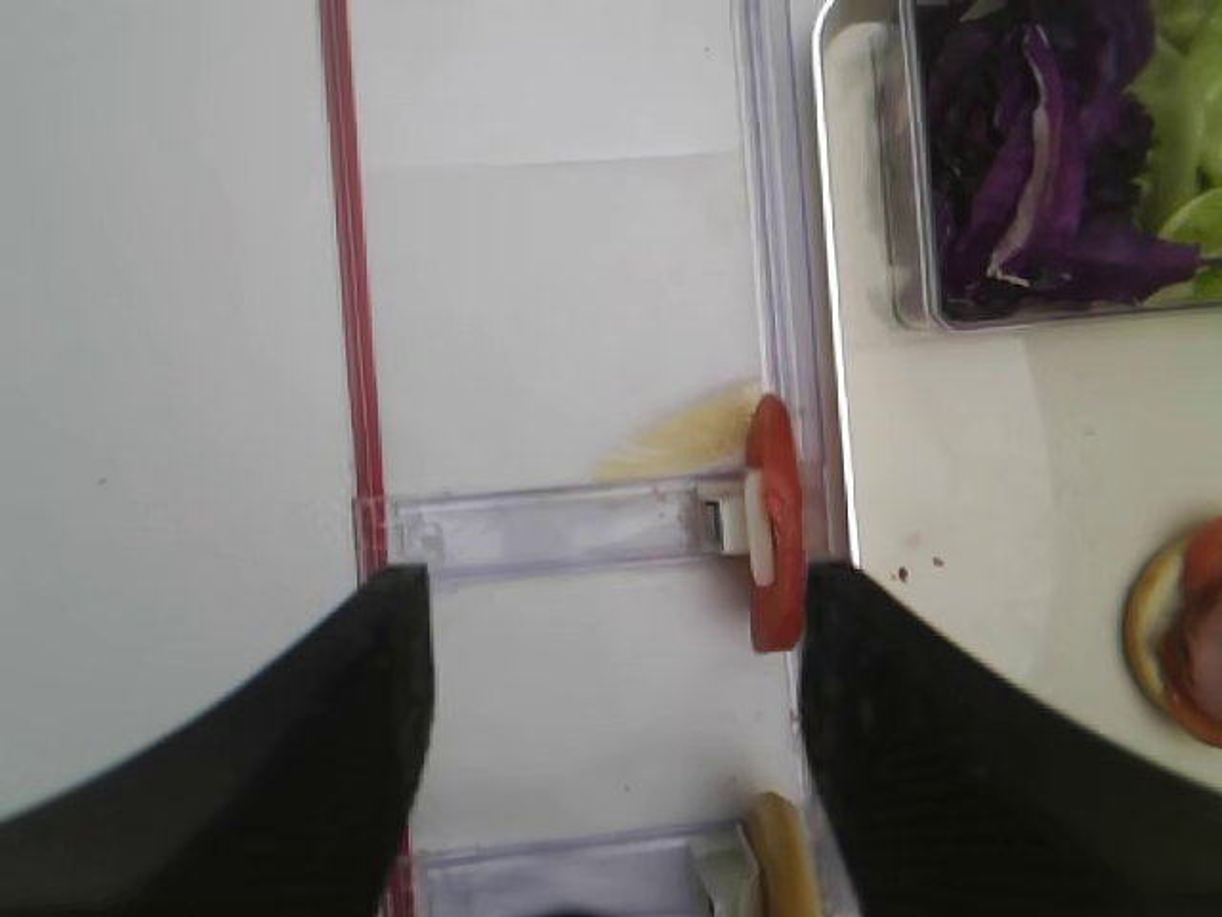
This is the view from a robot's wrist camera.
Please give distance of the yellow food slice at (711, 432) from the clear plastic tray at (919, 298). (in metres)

Roughly 0.095 metres

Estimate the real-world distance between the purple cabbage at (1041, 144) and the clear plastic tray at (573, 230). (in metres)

Roughly 0.177 metres

